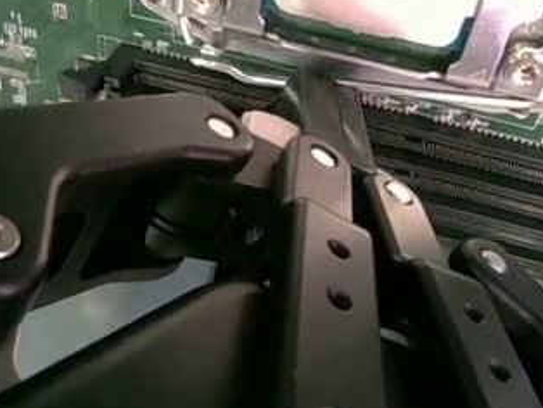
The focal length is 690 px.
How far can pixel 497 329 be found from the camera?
9.5cm

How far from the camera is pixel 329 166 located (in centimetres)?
11.7

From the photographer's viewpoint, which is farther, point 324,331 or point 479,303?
point 479,303

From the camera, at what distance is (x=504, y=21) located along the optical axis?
0.437 ft

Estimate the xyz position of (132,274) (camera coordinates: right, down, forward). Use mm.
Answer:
(-22, 11, 109)

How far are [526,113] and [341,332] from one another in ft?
0.305

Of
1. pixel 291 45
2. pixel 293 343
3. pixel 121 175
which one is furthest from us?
pixel 291 45

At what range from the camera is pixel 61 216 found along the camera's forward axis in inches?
3.70

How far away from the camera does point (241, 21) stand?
0.147m

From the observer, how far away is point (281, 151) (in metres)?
0.124

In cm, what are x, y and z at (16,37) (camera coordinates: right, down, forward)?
(-6.6, -4.3, 17.4)

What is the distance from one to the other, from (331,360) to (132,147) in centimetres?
4.2

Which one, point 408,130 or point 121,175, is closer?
point 121,175

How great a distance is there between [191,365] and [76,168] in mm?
30

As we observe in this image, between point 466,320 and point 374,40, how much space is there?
0.239 ft

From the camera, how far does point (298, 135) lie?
121mm

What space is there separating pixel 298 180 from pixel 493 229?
8.6 centimetres

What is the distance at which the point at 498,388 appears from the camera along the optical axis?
3.25 inches

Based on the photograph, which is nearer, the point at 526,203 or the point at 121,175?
the point at 121,175

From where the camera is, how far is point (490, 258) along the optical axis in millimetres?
123

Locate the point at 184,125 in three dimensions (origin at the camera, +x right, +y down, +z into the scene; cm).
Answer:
(-1.4, -1.2, 10.7)

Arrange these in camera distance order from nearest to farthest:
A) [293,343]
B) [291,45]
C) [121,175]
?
[293,343]
[121,175]
[291,45]
